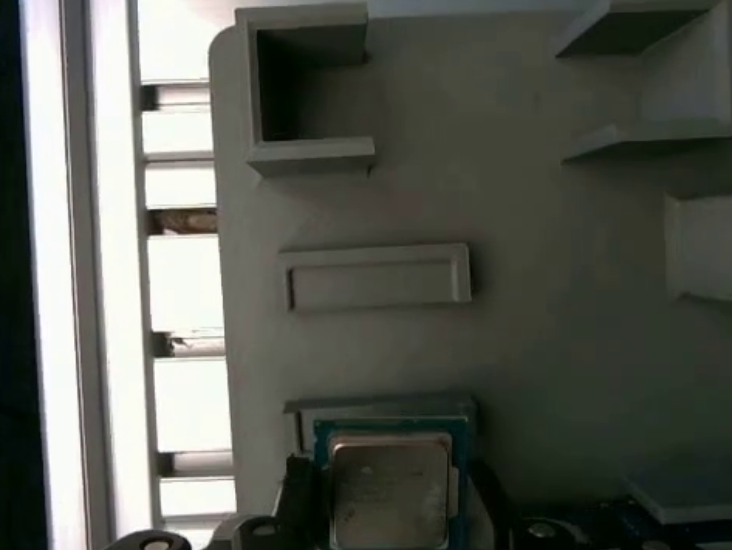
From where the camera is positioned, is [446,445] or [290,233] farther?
[290,233]

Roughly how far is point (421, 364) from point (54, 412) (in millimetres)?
119

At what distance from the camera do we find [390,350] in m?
0.20

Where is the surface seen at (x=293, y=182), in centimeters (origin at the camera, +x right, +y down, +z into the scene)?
(-2.3, -2.9, 18.8)

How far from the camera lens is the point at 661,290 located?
198 mm

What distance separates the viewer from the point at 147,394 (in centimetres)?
19.9

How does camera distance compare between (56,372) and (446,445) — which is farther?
(56,372)

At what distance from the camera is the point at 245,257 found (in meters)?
0.19

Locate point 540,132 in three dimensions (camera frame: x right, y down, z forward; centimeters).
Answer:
(5.5, -4.5, 19.1)

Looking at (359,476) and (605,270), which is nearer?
(359,476)

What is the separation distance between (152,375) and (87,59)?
10.5 centimetres

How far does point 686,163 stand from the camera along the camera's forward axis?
19.5 cm

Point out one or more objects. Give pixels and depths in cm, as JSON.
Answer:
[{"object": "grey tray", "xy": [550, 254], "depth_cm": 19.5}, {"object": "cpu", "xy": [387, 487], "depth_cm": 15.2}]

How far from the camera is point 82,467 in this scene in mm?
198

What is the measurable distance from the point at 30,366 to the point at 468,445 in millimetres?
1022

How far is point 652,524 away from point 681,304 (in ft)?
0.22

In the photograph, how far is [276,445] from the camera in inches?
7.68

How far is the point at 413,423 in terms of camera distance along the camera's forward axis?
0.16 metres
